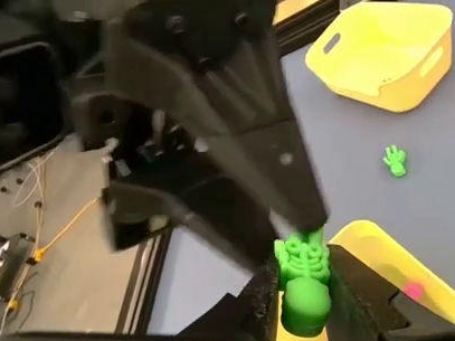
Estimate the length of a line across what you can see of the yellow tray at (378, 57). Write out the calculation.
Real size ≈ 16.4 cm
Edges: (308, 52), (451, 59)
Size in pixels = sqrt((451 - 308)^2 + (59 - 52)^2) = 143 px
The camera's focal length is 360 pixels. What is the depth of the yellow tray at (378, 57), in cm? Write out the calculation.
Distance = focal length * real size / size in pixels = 360 * 16.4 / 143 = 41.3 cm
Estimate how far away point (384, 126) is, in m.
0.403
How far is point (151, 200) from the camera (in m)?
0.149
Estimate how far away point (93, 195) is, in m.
2.794
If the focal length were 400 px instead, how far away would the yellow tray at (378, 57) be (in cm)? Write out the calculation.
Distance = focal length * real size / size in pixels = 400 * 16.4 / 143 = 45.9 cm
